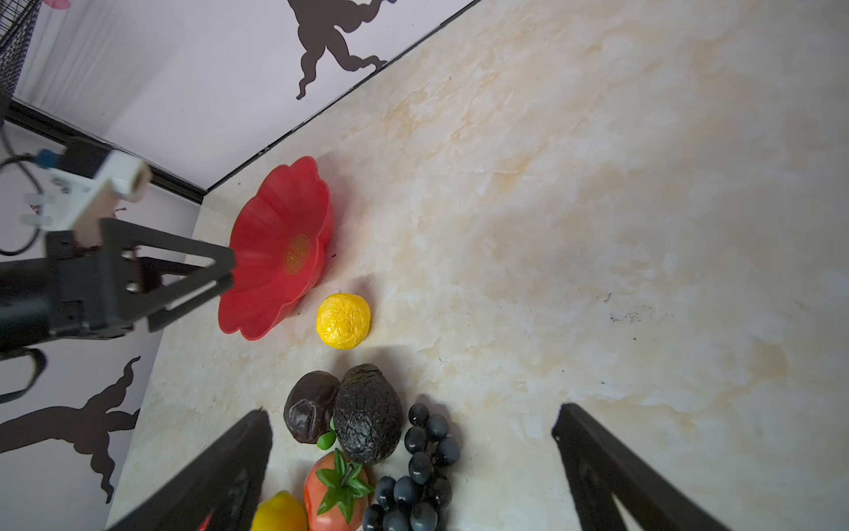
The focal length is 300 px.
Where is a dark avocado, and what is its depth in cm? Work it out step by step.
Location: (367, 412)
Edge pixels: (334, 422), (401, 405)
Span in the image = sqrt((401 - 334)**2 + (422 - 405)**2) = 69 px
Real span ~ 5.8 cm
Distance from the camera = focal length * real span / span in the image = 300 * 5.8 / 69 = 25.2 cm
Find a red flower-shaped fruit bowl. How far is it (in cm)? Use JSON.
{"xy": [284, 222], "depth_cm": 45.1}
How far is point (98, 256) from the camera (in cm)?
19.2
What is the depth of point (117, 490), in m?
0.546
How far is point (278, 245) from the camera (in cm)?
45.3
